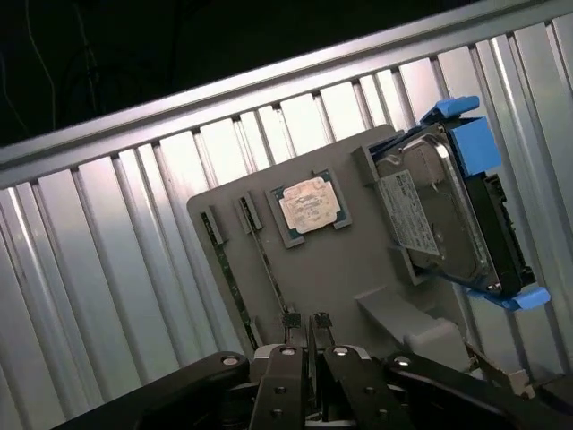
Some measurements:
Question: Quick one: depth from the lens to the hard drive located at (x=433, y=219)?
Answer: 22 centimeters

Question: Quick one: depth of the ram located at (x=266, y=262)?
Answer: 32 centimeters

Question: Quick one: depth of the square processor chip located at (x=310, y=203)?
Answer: 31 centimeters

